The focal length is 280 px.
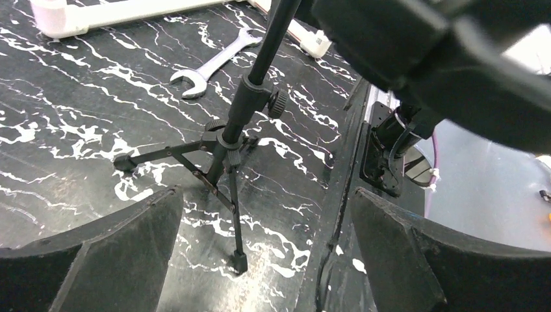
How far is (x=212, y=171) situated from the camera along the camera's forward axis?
270mm

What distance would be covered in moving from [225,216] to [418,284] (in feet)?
0.795

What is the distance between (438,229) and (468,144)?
2.083ft

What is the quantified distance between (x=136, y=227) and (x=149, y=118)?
0.882 ft

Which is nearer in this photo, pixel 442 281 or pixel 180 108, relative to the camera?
pixel 442 281

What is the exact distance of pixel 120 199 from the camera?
27.4cm

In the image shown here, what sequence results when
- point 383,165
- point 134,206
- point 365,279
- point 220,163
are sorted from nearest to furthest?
point 134,206, point 220,163, point 365,279, point 383,165

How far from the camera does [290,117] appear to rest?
43.2cm

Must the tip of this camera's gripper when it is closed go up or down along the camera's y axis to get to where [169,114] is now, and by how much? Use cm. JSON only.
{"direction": "up", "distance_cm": 7.4}

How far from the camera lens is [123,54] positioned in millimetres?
377

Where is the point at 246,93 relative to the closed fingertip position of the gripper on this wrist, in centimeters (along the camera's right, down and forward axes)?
(-1.3, -6.0, 3.5)

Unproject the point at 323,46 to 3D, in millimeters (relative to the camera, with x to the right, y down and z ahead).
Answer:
(99, -211, 526)

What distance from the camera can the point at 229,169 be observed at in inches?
9.67

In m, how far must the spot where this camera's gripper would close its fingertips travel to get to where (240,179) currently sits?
0.192

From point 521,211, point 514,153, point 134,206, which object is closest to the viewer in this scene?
point 134,206

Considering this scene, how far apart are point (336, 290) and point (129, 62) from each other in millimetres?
386

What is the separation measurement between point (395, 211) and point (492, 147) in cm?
70.1

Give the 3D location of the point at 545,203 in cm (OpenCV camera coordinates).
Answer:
(57.5, 9.4, 58.0)

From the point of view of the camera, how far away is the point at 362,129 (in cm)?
48.7

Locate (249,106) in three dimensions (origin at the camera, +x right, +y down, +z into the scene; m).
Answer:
(-0.014, -0.036, 0.193)

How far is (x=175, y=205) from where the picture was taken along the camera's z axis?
0.137 metres

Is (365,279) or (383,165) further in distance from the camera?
(383,165)

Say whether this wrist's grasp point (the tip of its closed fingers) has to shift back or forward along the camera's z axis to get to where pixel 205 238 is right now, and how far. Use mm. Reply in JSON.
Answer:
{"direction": "forward", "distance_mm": 135}

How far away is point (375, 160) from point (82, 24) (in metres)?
0.450

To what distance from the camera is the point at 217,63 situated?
17.04 inches

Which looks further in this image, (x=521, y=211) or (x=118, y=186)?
(x=521, y=211)

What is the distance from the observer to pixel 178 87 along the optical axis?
15.00 inches
